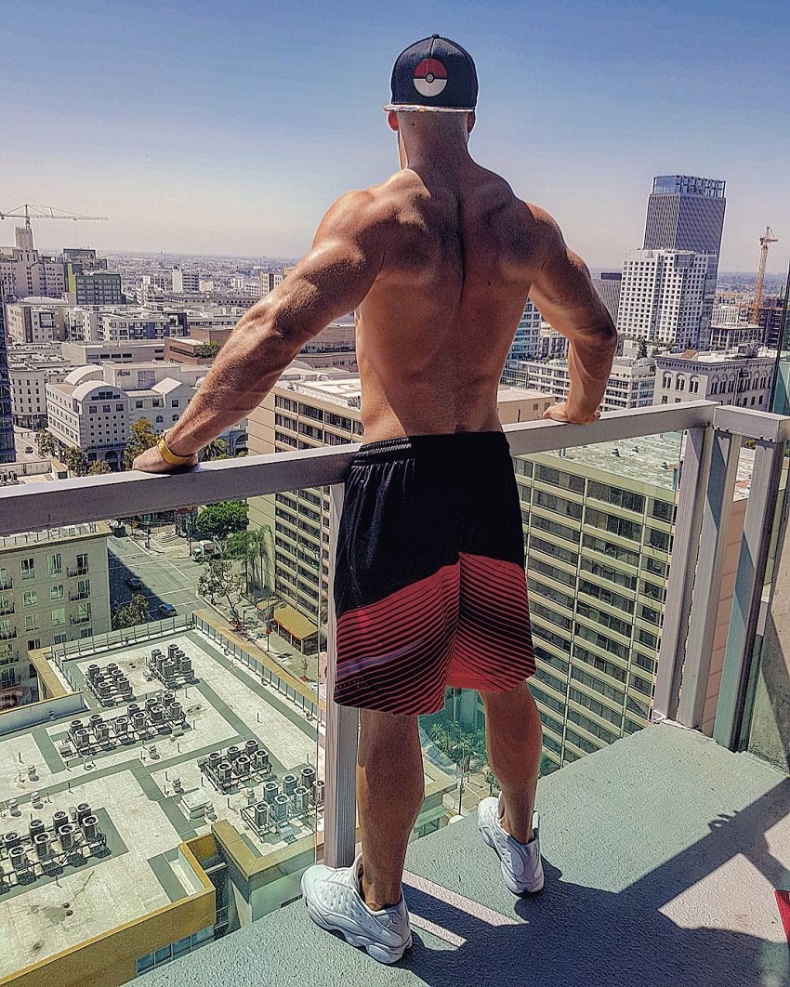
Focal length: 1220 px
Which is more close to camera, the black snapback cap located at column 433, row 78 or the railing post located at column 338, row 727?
The black snapback cap

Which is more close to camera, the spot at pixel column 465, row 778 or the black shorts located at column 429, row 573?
The black shorts located at column 429, row 573

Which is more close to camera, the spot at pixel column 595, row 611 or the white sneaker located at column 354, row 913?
The white sneaker located at column 354, row 913

